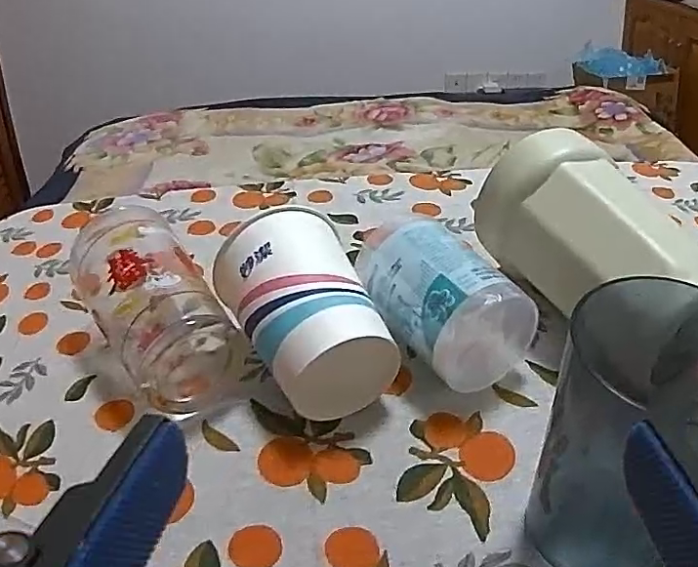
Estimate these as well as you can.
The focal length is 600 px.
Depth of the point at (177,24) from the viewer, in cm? around 201 cm
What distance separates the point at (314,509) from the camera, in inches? around 9 in
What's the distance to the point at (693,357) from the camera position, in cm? around 15 cm
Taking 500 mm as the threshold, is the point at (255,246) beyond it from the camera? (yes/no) no
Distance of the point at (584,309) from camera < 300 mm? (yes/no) yes
